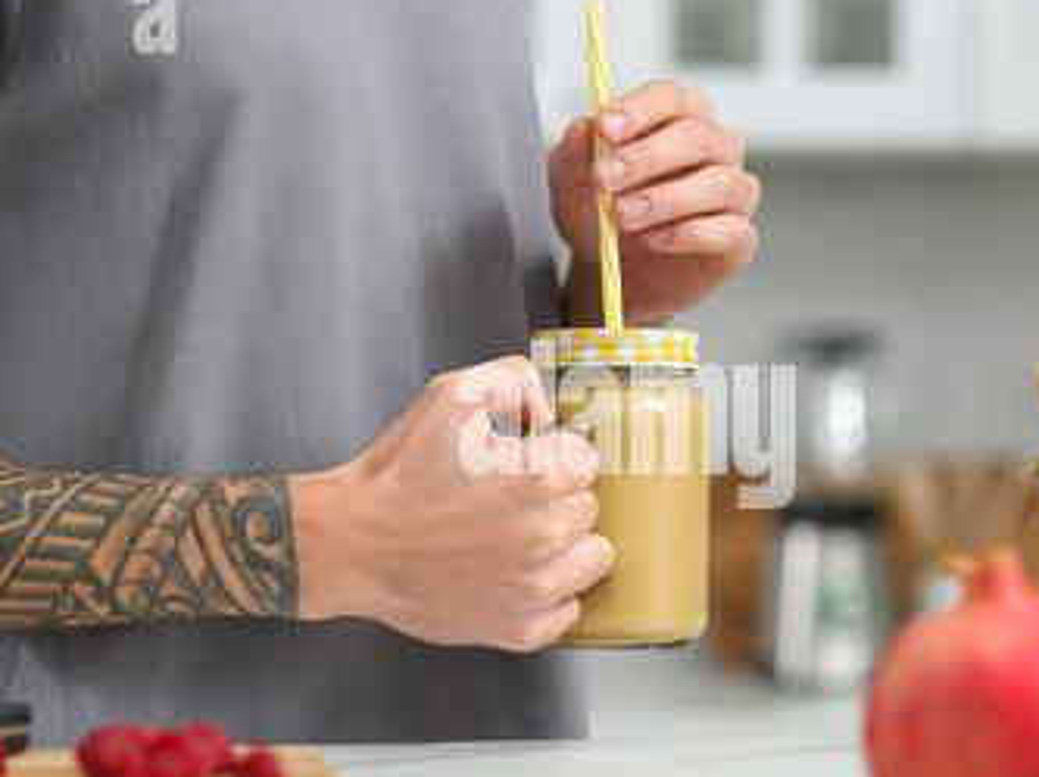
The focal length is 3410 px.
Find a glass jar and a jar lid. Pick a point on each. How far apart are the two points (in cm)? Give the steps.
Glass jar: pixel (638, 478), depth ≈ 139.7 cm
Jar lid: pixel (613, 347), depth ≈ 136.4 cm
Difference across the image ≈ 5.4 cm
Depth difference = 139.7 - 136.4 = 3.3 cm
Straight-line distance = √(difference across the image² + depth difference²) = √(5.4² + 3.3²) = 6.3 cm
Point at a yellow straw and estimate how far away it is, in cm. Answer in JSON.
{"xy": [600, 151], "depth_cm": 151.6}
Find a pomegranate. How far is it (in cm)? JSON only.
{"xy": [996, 716], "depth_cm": 114.3}
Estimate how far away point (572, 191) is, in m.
1.666
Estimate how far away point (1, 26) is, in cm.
148.8
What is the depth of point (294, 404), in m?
1.556
